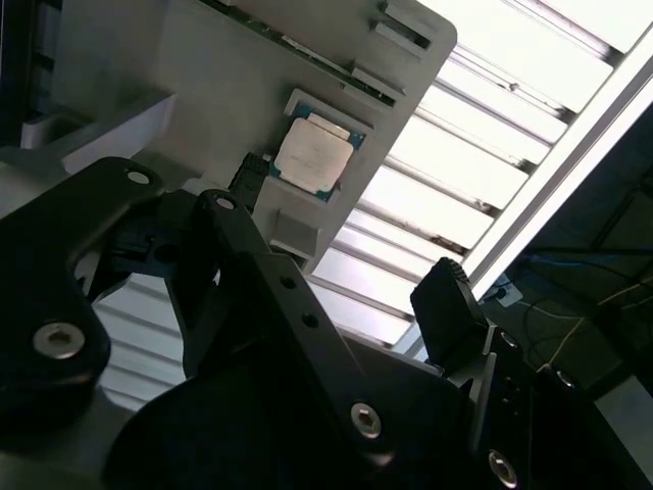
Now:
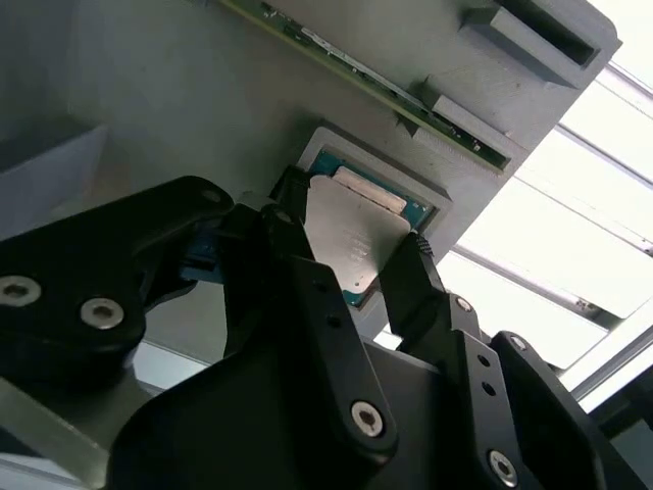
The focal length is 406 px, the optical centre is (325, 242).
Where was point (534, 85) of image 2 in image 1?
[415, 60]
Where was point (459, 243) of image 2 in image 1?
[387, 159]
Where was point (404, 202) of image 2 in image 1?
[348, 133]
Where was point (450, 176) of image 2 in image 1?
[370, 114]
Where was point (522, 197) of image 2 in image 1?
[423, 128]
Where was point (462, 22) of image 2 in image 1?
[370, 28]
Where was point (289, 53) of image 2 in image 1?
[277, 48]
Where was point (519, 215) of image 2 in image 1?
[423, 140]
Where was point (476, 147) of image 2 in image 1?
[379, 96]
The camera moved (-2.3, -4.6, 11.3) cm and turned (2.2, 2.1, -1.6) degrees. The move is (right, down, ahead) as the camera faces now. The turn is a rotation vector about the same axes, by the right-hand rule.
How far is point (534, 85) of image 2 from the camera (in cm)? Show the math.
Same point in image 1: (415, 60)
Lens distortion: small
Without the rotation = (415, 60) rotated by (-2.2, -2.1, 1.6) degrees = (403, 82)
Parallax in x = 403 - 534 = -131 px
Pixels from centre = 403 - 325 = 78 px
Depth = (focal length × move right - pixels from centre × move ahead) / parallax = (406 × (-2.3) - 78 × 11.3) / (-131) = (-933.8 - 881.4) / (-131) = -1815.2 / (-131) = 13.9 cm
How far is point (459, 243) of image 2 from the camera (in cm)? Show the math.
Same point in image 1: (387, 159)
Lens distortion: small
Without the rotation = (387, 159) rotated by (-2.2, -2.1, 1.6) degrees = (374, 177)
Parallax in x = 374 - 459 = -85 px
Pixels from centre = 374 - 325 = 49 px
Depth = (focal length × move right - pixels from centre × move ahead) / parallax = (406 × (-2.3) - 49 × 11.3) / (-85) = (-933.8 - 553.7) / (-85) = -1487.5 / (-85) = 17.5 cm
